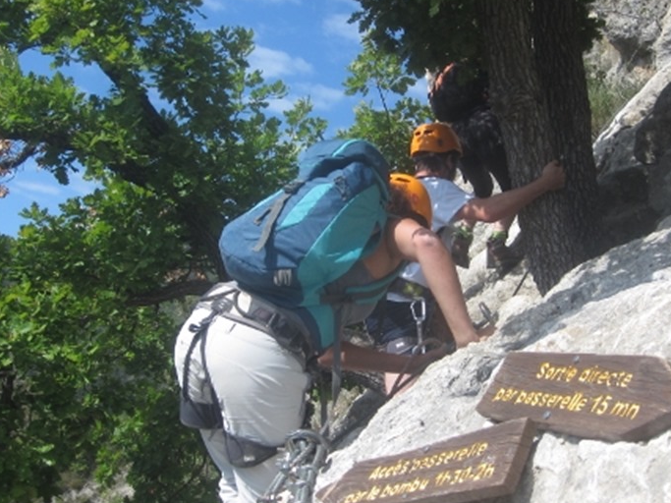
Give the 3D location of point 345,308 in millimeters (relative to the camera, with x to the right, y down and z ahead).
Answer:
(47, 267, 4653)

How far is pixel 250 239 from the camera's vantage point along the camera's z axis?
176 inches

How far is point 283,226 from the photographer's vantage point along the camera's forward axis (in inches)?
173

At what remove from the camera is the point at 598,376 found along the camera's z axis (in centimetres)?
343

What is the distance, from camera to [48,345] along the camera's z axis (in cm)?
723

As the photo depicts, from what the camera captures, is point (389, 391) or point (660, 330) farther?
point (389, 391)

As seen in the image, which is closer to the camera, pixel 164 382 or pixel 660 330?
pixel 660 330

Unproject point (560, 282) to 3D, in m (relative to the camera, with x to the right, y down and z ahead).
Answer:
(1.28, 0.18, 5.65)

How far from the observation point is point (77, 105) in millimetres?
7768

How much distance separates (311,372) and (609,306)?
140cm

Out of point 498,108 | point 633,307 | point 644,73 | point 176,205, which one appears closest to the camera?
point 633,307

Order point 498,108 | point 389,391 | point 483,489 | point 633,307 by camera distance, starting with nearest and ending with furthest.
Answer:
1. point 483,489
2. point 633,307
3. point 389,391
4. point 498,108

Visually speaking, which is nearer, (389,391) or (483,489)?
(483,489)

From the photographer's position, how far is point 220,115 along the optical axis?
26.6ft

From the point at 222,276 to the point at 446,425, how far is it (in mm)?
4419

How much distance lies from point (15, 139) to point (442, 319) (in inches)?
150

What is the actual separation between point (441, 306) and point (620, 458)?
1.56 meters

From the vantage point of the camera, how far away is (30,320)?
7.20 m

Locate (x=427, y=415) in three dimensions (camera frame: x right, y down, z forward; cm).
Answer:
(40, 72, 437)

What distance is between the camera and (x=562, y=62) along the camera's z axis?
7.34 m

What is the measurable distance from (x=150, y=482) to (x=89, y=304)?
1.98 m

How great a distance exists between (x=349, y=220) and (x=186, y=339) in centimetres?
99

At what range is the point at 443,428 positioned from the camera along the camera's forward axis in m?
4.15
